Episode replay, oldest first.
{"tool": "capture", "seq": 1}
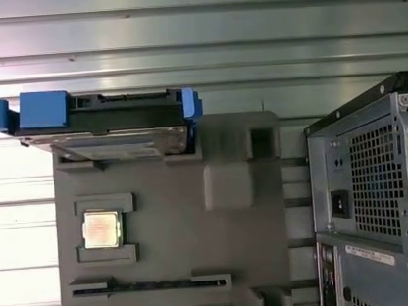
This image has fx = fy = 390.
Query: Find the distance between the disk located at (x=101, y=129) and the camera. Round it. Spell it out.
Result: Twenty-two centimetres.
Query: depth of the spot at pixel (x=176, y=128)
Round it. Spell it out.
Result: Twenty-three centimetres.
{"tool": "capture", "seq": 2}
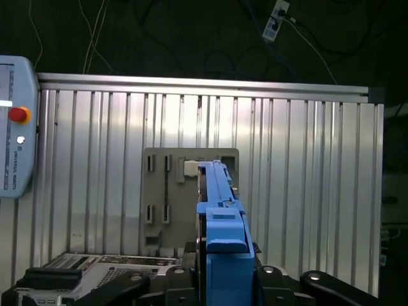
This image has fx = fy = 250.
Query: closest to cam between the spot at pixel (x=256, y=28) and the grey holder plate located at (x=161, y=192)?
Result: The grey holder plate located at (x=161, y=192).
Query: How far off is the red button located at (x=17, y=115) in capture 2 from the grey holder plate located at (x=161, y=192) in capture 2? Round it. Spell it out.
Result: Thirty-three centimetres.
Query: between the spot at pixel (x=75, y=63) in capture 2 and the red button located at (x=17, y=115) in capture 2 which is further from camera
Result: The spot at pixel (x=75, y=63) in capture 2.
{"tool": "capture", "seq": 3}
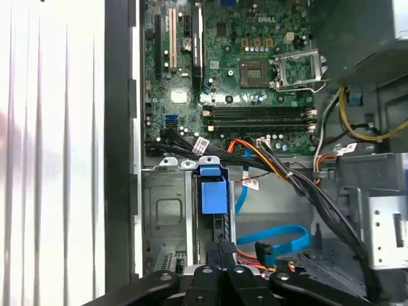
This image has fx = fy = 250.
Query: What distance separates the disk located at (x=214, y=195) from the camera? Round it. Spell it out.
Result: Twenty-one centimetres.
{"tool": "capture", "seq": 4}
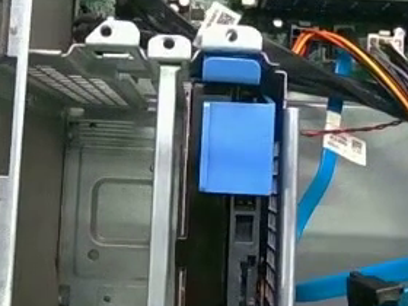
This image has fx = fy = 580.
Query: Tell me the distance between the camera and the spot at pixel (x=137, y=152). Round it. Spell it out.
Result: Thirty-two centimetres.
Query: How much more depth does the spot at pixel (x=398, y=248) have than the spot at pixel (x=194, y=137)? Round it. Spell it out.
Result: Fifteen centimetres.
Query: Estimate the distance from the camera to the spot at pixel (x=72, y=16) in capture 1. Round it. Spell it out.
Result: Thirty-nine centimetres.
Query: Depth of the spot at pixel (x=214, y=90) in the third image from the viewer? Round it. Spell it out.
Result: Thirty-six centimetres.
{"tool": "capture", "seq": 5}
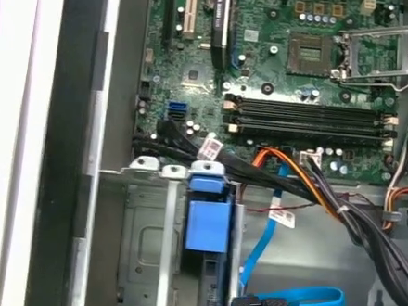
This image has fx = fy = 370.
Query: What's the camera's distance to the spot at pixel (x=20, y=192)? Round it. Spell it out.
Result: Thirty-six centimetres.
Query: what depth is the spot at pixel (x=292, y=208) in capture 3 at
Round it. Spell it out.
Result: Thirty-seven centimetres.
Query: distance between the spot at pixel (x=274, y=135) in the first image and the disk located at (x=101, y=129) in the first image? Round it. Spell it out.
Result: Seventeen centimetres.
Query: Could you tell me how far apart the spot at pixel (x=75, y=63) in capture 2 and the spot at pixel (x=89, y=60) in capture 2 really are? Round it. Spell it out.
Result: Eight centimetres.
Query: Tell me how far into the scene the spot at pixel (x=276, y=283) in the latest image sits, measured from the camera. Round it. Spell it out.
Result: Thirty-four centimetres.
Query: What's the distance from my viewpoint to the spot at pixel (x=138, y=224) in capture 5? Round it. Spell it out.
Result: Thirty-five centimetres.
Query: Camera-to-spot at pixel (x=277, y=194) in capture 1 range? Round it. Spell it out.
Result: Thirty-seven centimetres.
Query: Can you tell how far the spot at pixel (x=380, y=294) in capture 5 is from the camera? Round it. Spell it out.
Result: Twenty-eight centimetres.
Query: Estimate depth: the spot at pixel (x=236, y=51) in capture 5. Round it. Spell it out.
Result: Thirty-six centimetres.
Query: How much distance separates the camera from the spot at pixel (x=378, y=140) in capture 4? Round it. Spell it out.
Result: Thirty-three centimetres.
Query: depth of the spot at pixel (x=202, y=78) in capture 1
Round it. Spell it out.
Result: Thirty-nine centimetres.
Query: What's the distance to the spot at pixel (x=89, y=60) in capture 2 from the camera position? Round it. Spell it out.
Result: One hundred forty-one centimetres.
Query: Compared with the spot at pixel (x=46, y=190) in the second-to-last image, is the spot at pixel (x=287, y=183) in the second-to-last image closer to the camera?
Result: Yes.
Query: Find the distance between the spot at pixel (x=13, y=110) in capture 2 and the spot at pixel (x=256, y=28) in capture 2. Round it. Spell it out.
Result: One hundred thirty centimetres.
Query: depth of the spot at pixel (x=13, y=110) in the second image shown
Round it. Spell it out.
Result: Fifty centimetres.
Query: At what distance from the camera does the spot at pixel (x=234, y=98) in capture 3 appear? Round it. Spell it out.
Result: Thirty-six centimetres.
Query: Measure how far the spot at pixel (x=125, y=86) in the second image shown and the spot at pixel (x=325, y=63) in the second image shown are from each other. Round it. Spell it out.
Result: One hundred twenty-eight centimetres.
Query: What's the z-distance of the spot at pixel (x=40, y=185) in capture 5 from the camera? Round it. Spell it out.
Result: Nineteen centimetres.
